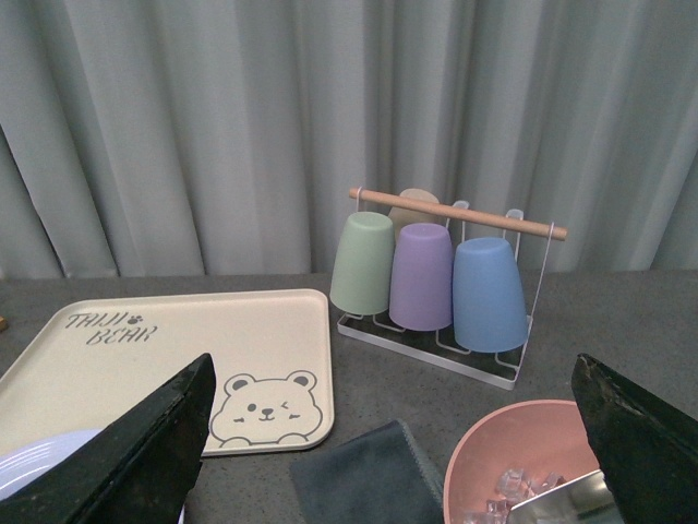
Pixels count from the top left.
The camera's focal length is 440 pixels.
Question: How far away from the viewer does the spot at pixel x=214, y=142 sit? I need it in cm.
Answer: 60.9 cm

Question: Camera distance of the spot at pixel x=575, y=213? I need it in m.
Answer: 0.674 m

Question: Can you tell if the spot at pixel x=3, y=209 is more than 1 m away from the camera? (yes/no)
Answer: No

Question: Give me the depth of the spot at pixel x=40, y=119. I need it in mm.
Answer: 569 mm

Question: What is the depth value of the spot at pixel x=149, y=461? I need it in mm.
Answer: 73 mm

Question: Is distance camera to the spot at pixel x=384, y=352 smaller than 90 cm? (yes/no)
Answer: Yes

